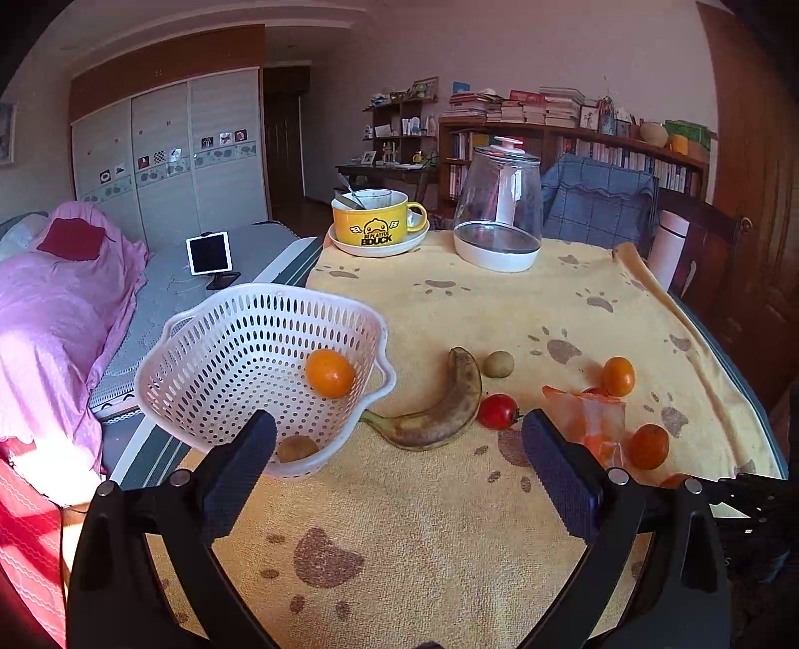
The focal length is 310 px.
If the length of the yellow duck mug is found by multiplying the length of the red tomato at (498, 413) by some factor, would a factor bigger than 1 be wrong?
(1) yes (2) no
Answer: 2
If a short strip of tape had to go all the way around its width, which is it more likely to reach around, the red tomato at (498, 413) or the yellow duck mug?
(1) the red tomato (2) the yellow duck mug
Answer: 1
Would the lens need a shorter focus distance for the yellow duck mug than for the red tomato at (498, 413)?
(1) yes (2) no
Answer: 2
